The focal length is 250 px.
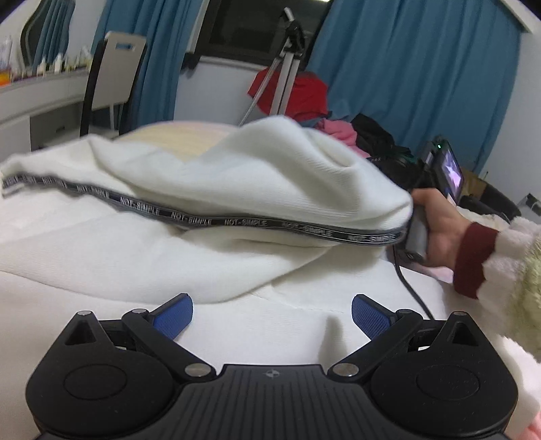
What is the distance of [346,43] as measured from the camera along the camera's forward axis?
121.2 centimetres

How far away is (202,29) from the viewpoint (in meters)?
1.30

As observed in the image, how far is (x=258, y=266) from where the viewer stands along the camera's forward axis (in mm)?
166

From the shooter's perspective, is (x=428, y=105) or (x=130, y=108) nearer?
(x=130, y=108)

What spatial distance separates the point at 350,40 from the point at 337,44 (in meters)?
0.10

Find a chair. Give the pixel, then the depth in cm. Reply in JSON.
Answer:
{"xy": [112, 78], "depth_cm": 84.1}

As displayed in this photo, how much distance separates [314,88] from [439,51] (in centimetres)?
111.5

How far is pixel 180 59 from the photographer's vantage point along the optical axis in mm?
1288

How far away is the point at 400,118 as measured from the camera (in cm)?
148.2

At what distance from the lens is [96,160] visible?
227 mm

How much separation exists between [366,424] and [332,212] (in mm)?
135

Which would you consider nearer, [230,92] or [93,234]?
[93,234]

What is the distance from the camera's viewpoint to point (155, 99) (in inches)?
55.72

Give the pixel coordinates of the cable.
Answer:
[410, 290]

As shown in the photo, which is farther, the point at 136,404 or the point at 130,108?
the point at 130,108

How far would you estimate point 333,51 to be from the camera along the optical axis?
4.094 feet

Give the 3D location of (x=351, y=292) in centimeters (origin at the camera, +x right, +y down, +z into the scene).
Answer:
(6.6, 4.6, 19.5)

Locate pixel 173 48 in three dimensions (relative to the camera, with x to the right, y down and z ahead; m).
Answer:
(-0.625, -1.219, 1.222)

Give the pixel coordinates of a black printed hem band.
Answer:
(236, 222)

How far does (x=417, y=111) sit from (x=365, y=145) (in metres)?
0.63

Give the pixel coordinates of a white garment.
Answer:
(243,176)
